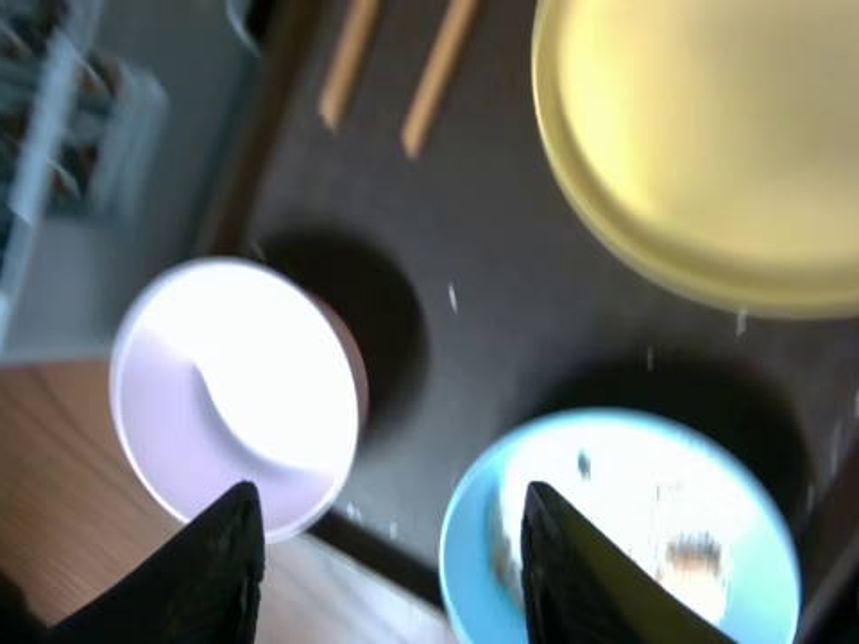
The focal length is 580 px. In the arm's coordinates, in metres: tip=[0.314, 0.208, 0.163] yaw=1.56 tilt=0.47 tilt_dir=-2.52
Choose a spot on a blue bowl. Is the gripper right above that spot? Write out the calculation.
Blue bowl: at (761, 616)
Going straight down, the gripper lands at: (497, 379)
Gap right in the picture ~ 0.098 m
Gap up in the picture ~ -0.077 m
Picture right, in the arm's axes = (cos(yaw), sin(yaw)) = (cos(1.56), sin(1.56)) = (0.011, 1.000)
Picture up, in the arm's axes = (-sin(yaw), cos(yaw)) = (-1.000, 0.011)
Move = gap right * picture right + gap up * picture up = 0.098 * (0.011, 1.000) + (-0.077) * (-1.000, 0.011) = (0.078, 0.097) m
Target = tip + move = (0.314, 0.208) + (0.078, 0.097) = (0.392, 0.305) m
Length of the move = sqrt(0.078**2 + 0.097**2) = 0.124 m
Lined up (within 0.02 m)? 0.124 >= 0.02, so no
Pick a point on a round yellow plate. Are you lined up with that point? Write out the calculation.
Round yellow plate: at (750, 118)
Going straight down, the gripper lands at: (497, 379)
Gap right in the picture ~ 0.094 m
Gap up in the picture ~ 0.104 m
Picture right, in the arm's axes = (cos(yaw), sin(yaw)) = (cos(1.56), sin(1.56)) = (0.011, 1.000)
Picture up, in the arm's axes = (-sin(yaw), cos(yaw)) = (-1.000, 0.011)
Move = gap right * picture right + gap up * picture up = 0.094 * (0.011, 1.000) + 0.104 * (-1.000, 0.011) = (-0.103, 0.095) m
Target = tip + move = (0.314, 0.208) + (-0.103, 0.095) = (0.211, 0.303) m
Length of the move = sqrt((-0.103)**2 + 0.095**2) = 0.140 m
Lined up (within 0.02 m)? 0.140 >= 0.02, so no
